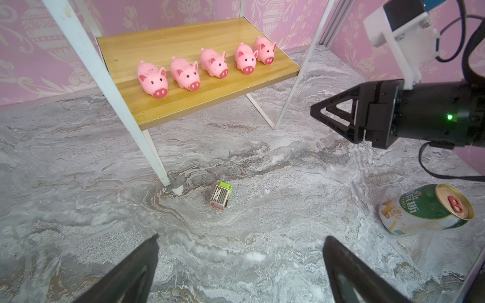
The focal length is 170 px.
How far left or right should I steer the arm to line up with the green-gold drink can? Answer in inches. Round it.
12 inches to the right
Estimate the distance from the camera to the brown-green truck. Answer in inches. Round it.
12 inches
From the wrist camera, does the brown-green truck show up left or right of the gripper?
Left
